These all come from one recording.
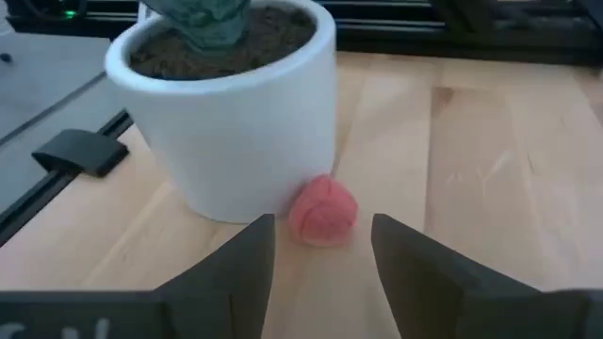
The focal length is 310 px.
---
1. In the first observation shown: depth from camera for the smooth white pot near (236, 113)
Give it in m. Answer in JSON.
{"result_m": 0.102}
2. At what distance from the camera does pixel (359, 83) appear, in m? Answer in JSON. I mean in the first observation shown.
{"result_m": 0.214}
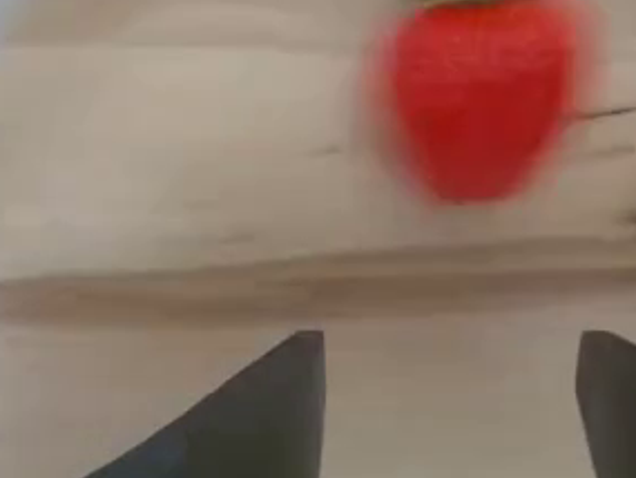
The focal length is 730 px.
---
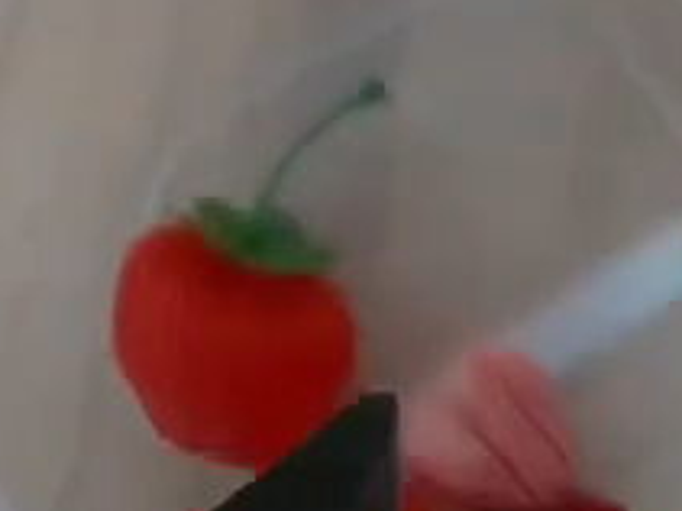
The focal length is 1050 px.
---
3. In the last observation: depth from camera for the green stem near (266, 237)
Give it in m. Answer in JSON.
{"result_m": 0.170}
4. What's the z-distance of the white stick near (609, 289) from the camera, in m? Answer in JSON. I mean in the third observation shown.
{"result_m": 0.192}
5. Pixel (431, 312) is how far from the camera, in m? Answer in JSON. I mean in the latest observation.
{"result_m": 0.198}
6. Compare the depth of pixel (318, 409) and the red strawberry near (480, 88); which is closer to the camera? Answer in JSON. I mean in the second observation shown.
{"result": "pixel (318, 409)"}
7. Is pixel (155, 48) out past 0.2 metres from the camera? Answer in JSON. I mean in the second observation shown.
{"result": false}
